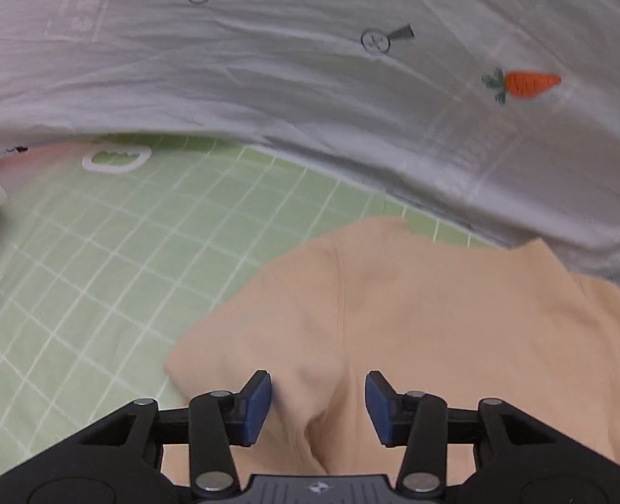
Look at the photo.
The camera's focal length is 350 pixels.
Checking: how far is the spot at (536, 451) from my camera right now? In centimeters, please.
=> 5.6 centimeters.
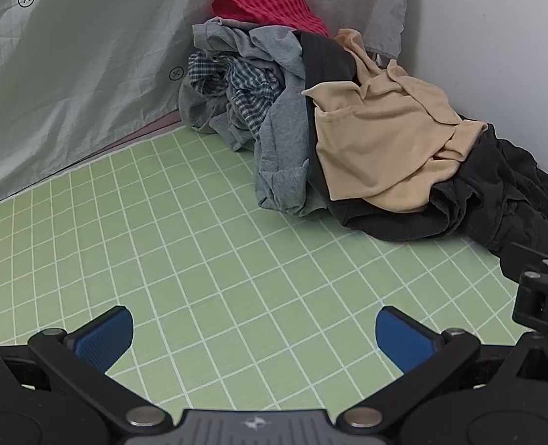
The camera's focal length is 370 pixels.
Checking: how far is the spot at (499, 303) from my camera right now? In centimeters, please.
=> 37.4 centimeters.
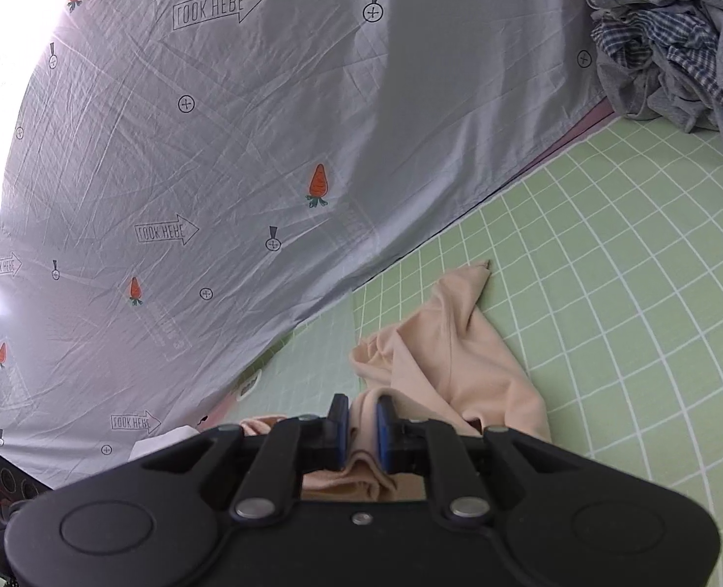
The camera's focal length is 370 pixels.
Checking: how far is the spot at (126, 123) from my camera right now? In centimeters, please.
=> 45.4 centimeters.
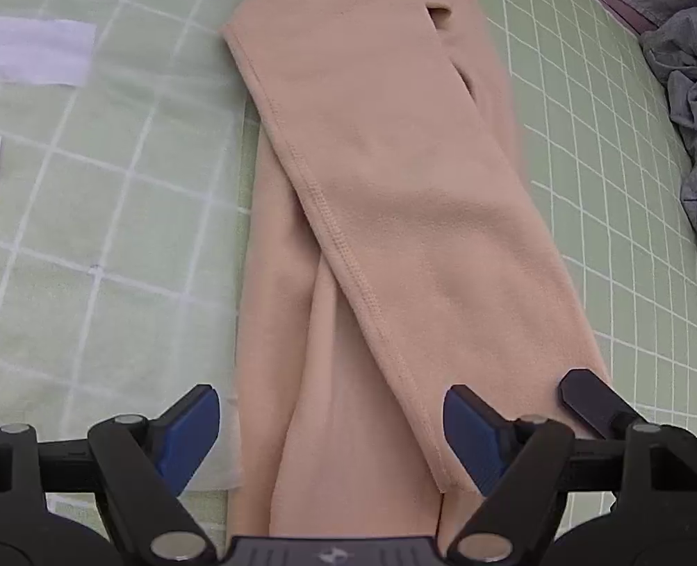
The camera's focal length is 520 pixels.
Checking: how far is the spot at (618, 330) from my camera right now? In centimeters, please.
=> 36.0 centimeters.
